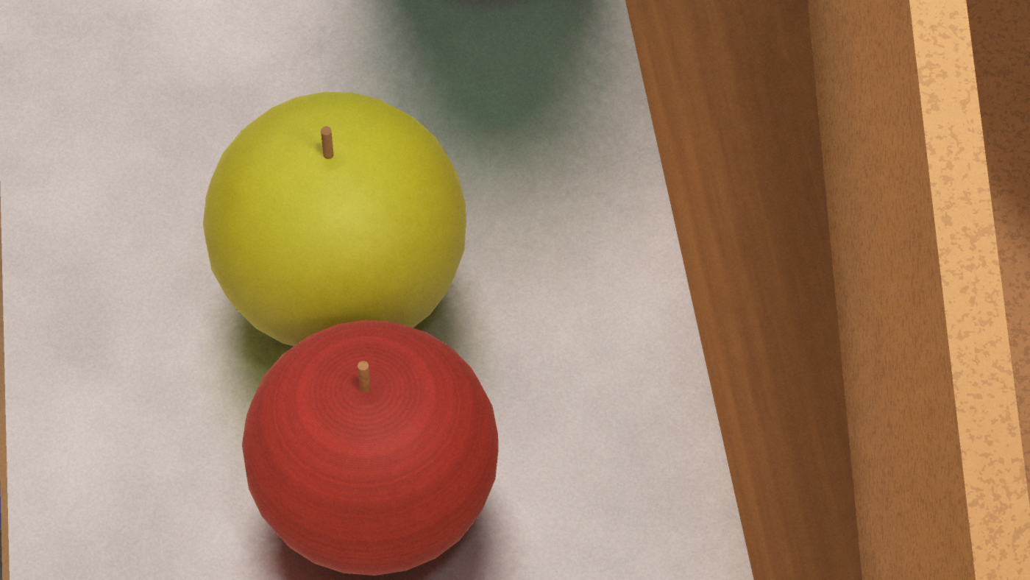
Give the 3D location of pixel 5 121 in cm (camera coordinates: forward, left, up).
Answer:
(87.5, 13.4, 4.4)

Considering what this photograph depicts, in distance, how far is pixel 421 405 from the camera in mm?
766

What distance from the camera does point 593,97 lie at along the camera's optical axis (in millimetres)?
877

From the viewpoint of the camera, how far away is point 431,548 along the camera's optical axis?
2.550ft

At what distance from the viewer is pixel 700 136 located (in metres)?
0.870

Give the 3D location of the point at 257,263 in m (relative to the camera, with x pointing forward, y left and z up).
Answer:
(0.796, 0.062, 0.006)

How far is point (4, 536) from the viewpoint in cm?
81.1

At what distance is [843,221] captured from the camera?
819mm

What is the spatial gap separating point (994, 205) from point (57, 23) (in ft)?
0.830

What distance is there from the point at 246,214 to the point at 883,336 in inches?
6.25

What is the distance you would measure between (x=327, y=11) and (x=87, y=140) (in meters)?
0.074

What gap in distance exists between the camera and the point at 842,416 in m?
0.825

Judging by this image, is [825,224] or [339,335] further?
[825,224]

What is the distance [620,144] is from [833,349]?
3.21 inches

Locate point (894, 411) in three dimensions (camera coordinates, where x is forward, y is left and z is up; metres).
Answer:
(0.726, -0.083, -0.026)

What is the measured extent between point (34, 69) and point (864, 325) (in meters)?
0.242

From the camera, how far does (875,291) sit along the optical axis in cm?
75.5

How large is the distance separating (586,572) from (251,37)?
0.182 metres

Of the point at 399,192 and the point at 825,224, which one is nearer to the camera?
the point at 399,192

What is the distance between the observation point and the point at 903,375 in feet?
2.329
